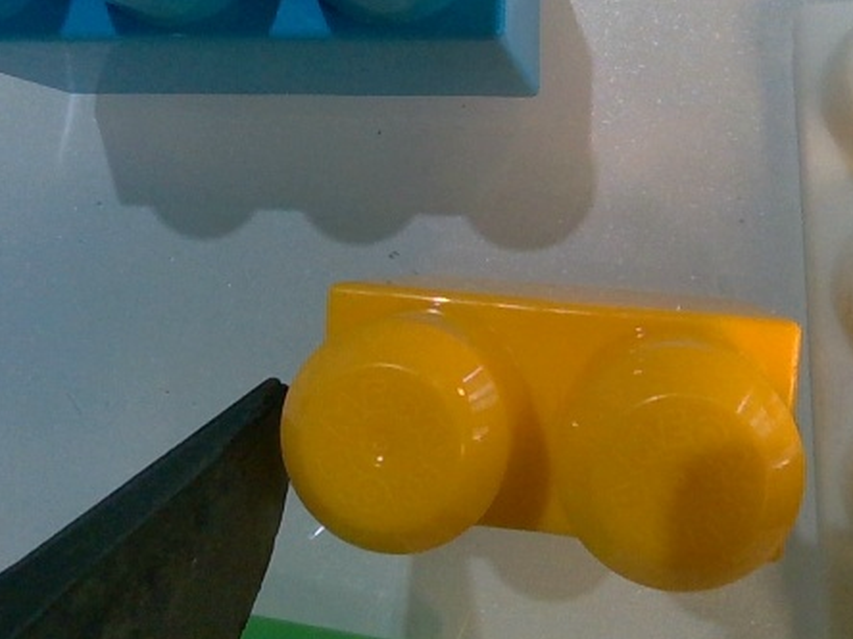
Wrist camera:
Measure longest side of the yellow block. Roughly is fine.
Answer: 6 centimeters.
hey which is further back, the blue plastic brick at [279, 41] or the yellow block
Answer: The blue plastic brick.
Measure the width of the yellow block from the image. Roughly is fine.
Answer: 3 centimeters.
